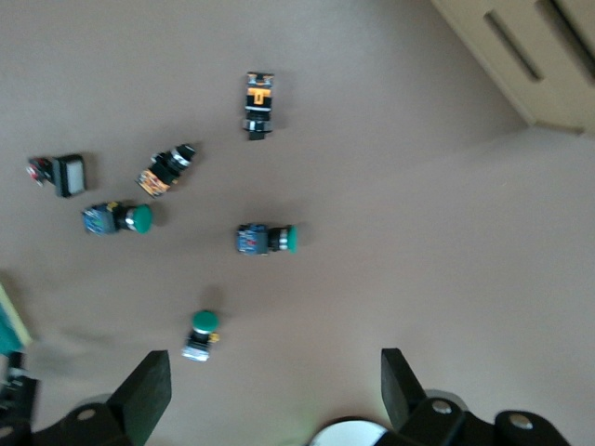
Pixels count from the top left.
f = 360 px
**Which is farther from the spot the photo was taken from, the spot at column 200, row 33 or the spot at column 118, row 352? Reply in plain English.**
That would be the spot at column 118, row 352.

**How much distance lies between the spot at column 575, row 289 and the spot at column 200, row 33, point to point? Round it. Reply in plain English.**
roughly 65 centimeters

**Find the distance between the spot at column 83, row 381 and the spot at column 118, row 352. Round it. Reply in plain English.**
Straight line: 10 centimeters.

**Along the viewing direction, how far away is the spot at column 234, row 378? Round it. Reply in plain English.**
About 61 centimeters.

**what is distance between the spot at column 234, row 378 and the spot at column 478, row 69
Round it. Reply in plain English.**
roughly 58 centimeters

